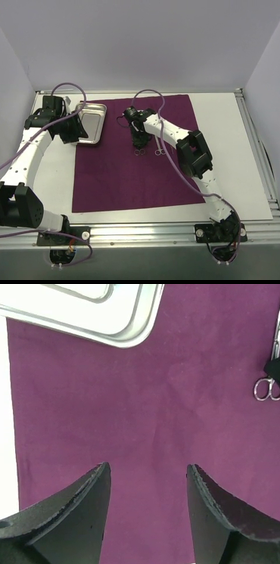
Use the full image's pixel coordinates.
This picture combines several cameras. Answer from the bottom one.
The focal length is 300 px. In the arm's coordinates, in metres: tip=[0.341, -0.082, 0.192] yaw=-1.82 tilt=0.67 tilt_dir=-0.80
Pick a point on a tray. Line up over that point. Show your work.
Tray: pixel (137, 328)
Where the gripper would land: (92, 400)
Gap right in the picture ≈ 0.043 m
Gap up in the picture ≈ 0.070 m
Picture right, in the arm's axes = (cos(yaw), sin(yaw)) = (cos(-1.82), sin(-1.82)) = (-0.247, -0.969)
Picture up, in the arm's axes = (-sin(yaw), cos(yaw)) = (0.969, -0.247)
Move = gap right × picture right + gap up × picture up = 0.043 × (-0.247, -0.969) + 0.070 × (0.969, -0.247) = (0.057, -0.059) m
Goal = tip + move = (0.341, -0.082) + (0.057, -0.059) = (0.398, -0.141) m
Distance to move = √(0.057² + (-0.059)²) = 0.082 m
Lined up to begin with (within 0.02 m)? 0.082 ≥ 0.02, so no
